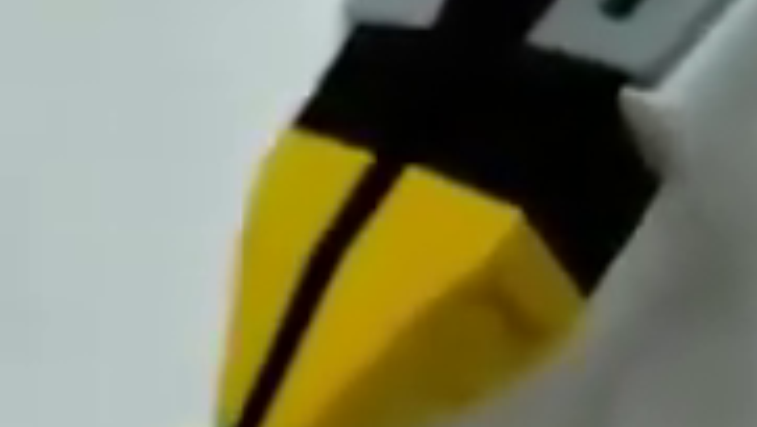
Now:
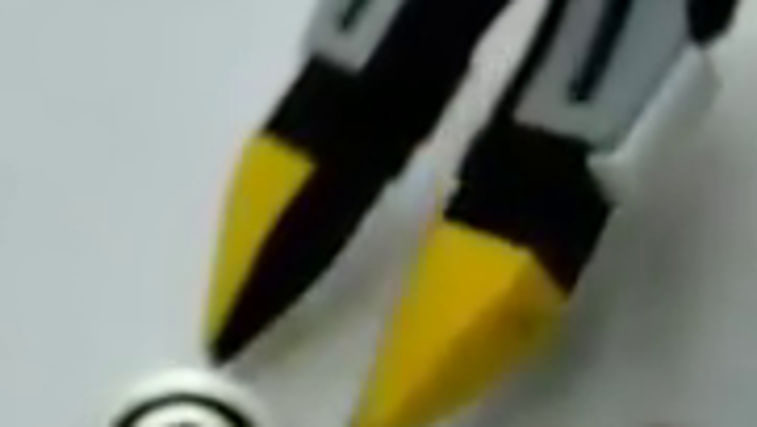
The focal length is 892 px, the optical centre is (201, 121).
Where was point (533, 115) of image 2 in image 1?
moved
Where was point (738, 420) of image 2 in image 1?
out of view
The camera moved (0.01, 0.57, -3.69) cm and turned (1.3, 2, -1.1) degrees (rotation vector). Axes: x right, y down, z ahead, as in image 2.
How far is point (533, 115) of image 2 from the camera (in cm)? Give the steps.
Same point in image 1: it moved, so can't triangulate
Depth ≈ 15.6 cm
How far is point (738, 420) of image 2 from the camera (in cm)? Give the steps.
Same point in image 1: out of view, so can't triangulate
Depth ≈ 17.2 cm
